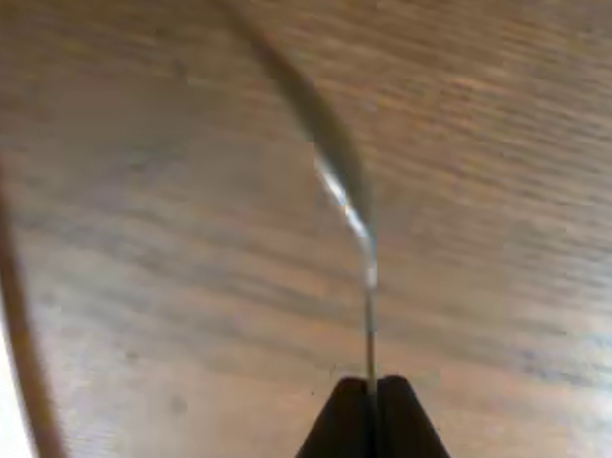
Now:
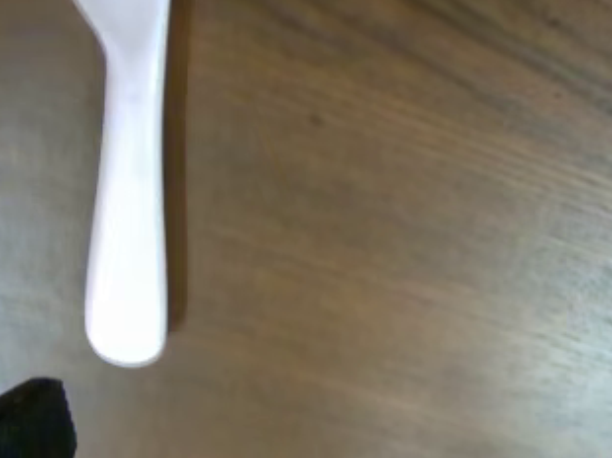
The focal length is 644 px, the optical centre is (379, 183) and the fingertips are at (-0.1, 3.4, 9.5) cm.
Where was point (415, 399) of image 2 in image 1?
out of view
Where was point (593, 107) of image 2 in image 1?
[448, 356]
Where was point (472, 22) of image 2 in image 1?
[297, 302]
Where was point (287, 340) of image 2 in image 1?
out of view
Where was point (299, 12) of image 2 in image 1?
[135, 319]
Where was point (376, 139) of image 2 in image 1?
[236, 416]
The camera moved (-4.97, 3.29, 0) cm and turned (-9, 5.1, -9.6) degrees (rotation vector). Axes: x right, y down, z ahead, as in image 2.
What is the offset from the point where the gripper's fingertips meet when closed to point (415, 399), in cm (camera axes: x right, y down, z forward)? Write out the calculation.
Same point in image 1: out of view, so can't triangulate
Depth ≈ 19.6 cm
Right of the camera = (x - centre x) · depth / focal length = (415 - 379) · 19.6 / 644 = 1.1 cm
Down from the camera = (y - centre y) · depth / focal length = (399 - 183) · 19.6 / 644 = 6.6 cm
Offset = (right, down, depth) - fingertips = (1.1, 6.6, 19.6) - (-0.1, 3.4, 9.5) = (1.2, 3.2, 10.1) cm
Between the fingers? no
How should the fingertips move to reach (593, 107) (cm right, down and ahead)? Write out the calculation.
Same point in image 1: (448, 356)
Lens distortion: small
Without the rotation = (448, 356) rotated by (9, -5.1, 9.6) degrees = (369, 255)
Shift in x = 369 - 593 = -224 px
Pixels from centre = 369 - 379 = -10 px
Depth = (focal length · move right - pixels from centre · move ahead) / shift = (644 · (-4.97) - (-10) · 0) / (-224) = (-3200.68 - 0) / (-224) = -3200.68 / (-224) = 14.3 cm
Right of the camera = (x - centre x) · depth / focal length = (593 - 379) · 14.3 / 644 = 4.8 cm
Down from the camera = (y - centre y) · depth / focal length = (107 - 183) · 14.3 / 644 = -1.7 cm
Offset = (right, down, depth) - fingertips = (4.8, -1.7, 14.3) - (-0.1, 3.4, 9.5) = (4.9, -5.1, 4.8) cm
Between the fingers? no
